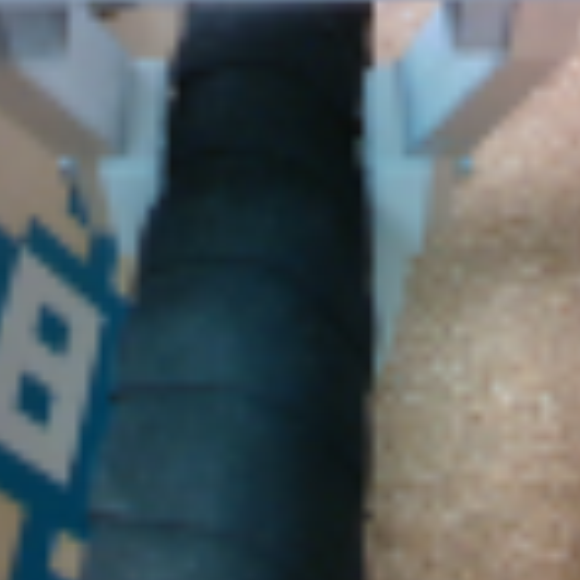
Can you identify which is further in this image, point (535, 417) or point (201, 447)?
point (535, 417)

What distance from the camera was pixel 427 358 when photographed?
0.301 meters

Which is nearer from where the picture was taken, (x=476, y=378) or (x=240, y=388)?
(x=240, y=388)

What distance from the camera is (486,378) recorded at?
11.27 inches

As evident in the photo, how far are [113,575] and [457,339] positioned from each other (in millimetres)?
191

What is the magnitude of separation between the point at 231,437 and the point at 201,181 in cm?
4.4

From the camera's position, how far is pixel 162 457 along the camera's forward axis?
12.8cm

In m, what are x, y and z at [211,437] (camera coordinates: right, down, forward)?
(-0.010, 0.018, 0.128)

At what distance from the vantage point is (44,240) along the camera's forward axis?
0.248m

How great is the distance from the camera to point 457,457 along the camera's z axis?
0.907ft

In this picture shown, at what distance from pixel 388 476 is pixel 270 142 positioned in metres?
0.150

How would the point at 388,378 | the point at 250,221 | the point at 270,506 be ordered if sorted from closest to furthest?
the point at 270,506
the point at 250,221
the point at 388,378

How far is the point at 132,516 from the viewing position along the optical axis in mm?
125

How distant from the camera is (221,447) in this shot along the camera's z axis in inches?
5.02

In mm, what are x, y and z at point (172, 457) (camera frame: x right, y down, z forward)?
(-15, 21, 128)

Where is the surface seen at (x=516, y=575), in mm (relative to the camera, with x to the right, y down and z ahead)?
(55, 69, 249)

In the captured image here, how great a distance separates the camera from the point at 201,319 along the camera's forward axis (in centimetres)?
13.9

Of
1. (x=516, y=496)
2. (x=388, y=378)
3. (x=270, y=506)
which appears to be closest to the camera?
(x=270, y=506)

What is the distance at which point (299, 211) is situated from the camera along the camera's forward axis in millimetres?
151

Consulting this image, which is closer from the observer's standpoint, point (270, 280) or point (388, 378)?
point (270, 280)

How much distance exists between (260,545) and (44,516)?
12.0 cm

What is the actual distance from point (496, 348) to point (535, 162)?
0.067 m
